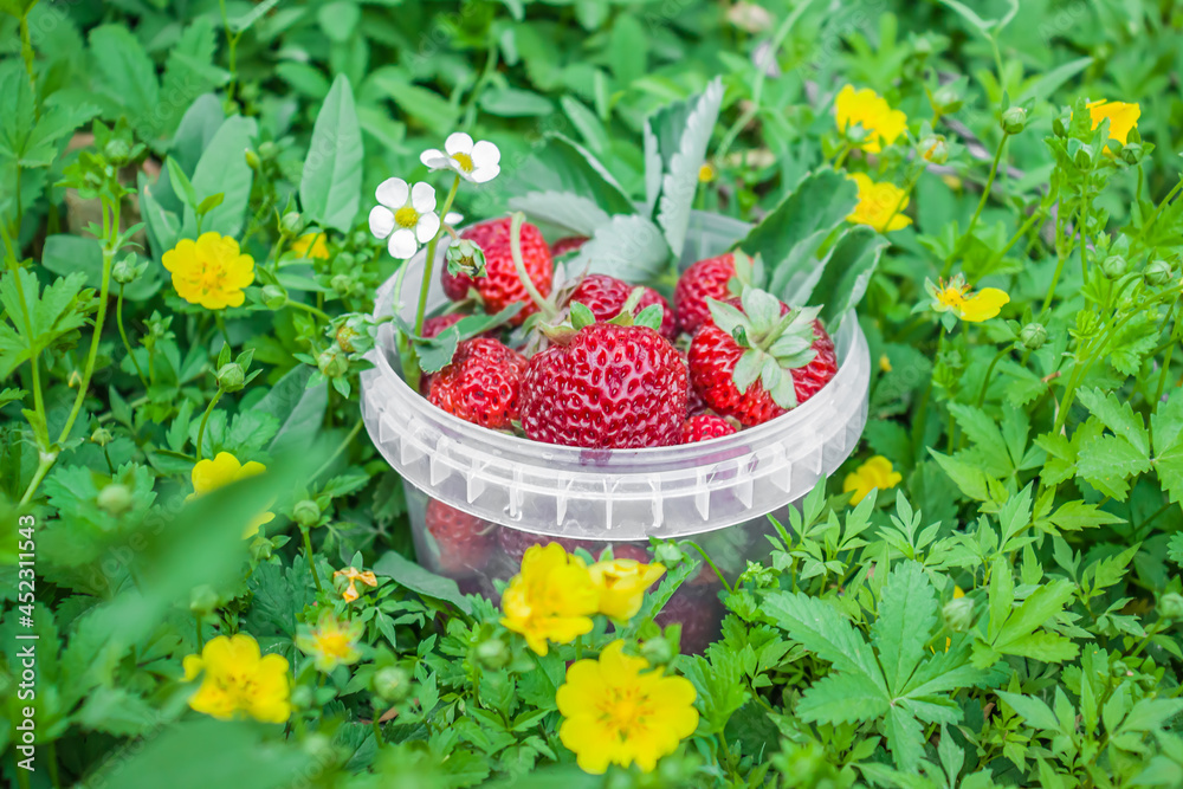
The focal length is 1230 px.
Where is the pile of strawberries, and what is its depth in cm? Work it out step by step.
Position in the image: (626, 356)
Edge pixels: (424, 331), (835, 367)
Apparent size = sqrt((835 - 424)^2 + (367 - 331)^2) = 413 px
Real size ≈ 10.0 cm
Distance = focal length * real size / apparent size = 1230 * 10.0 / 413 = 29.8 cm
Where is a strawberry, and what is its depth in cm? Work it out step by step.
Position in the image: (606, 389)
Edge pixels: (522, 395), (685, 383)
Apparent size = sqrt((685 - 522)^2 + (395 - 383)^2) = 163 px
Real size ≈ 3.8 cm
Distance = focal length * real size / apparent size = 1230 * 3.8 / 163 = 28.7 cm
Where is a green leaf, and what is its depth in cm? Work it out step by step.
Position in the image: (684, 159)
Edge pixels: (674, 256), (712, 81)
Apparent size = sqrt((712 - 674)^2 + (256 - 81)^2) = 179 px
Real size ≈ 4.9 cm
Distance = focal length * real size / apparent size = 1230 * 4.9 / 179 = 33.7 cm
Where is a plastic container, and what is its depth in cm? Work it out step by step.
Position in the image: (603, 479)
Edge pixels: (394, 469), (848, 454)
Apparent size = sqrt((848 - 394)^2 + (469 - 454)^2) = 454 px
Real size ≈ 10.6 cm
Distance = focal length * real size / apparent size = 1230 * 10.6 / 454 = 28.7 cm
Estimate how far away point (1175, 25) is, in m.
0.462
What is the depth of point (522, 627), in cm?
23.1
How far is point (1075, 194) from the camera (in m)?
0.290
